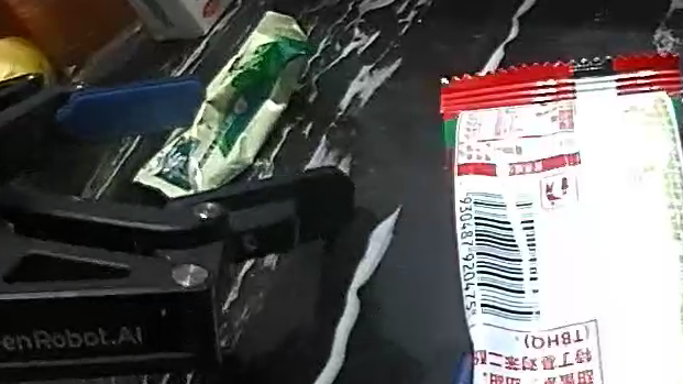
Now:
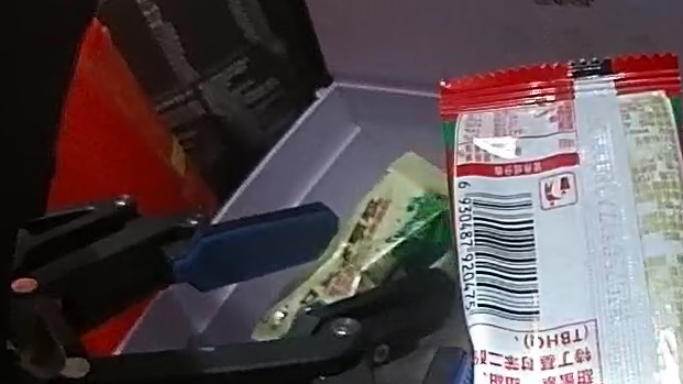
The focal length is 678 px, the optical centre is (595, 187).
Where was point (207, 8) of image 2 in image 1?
out of view
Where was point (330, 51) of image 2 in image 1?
out of view
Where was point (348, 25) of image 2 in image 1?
out of view
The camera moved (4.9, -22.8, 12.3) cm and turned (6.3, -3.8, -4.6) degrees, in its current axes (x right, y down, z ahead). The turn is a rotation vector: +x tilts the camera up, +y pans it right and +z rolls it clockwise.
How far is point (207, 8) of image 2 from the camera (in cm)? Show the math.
Match in image 1: out of view, so can't triangulate
Depth by eye ≈ 23.7 cm
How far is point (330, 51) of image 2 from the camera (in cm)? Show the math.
Match in image 1: out of view, so can't triangulate
Depth by eye ≈ 23.9 cm
